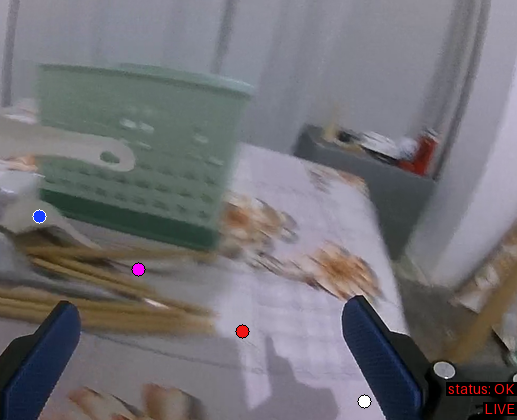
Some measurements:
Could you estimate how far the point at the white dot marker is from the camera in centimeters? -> 18.4 centimetres.
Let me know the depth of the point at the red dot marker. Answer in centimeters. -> 21.9 centimetres.
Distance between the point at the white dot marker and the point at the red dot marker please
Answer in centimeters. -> 10.2 centimetres.
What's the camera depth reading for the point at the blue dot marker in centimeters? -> 21.9 centimetres.
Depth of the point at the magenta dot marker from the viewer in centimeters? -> 24.3 centimetres.
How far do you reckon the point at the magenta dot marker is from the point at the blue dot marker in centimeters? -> 9.6 centimetres.
